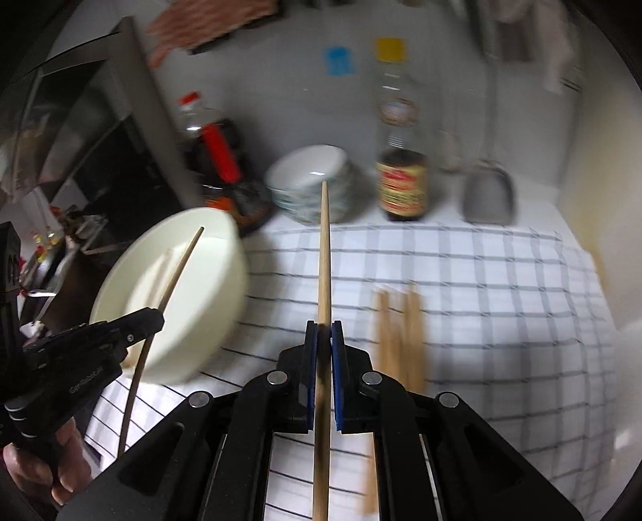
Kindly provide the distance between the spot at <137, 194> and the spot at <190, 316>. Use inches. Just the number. 13.1
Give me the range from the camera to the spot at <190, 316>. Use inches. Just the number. 11.6
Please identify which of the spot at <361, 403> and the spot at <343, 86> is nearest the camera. spot at <361, 403>
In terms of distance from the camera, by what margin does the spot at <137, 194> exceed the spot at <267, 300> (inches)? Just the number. 3.6
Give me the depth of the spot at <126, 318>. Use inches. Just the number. 5.2
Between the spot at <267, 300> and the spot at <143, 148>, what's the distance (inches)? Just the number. 14.2
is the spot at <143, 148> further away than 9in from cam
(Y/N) Y
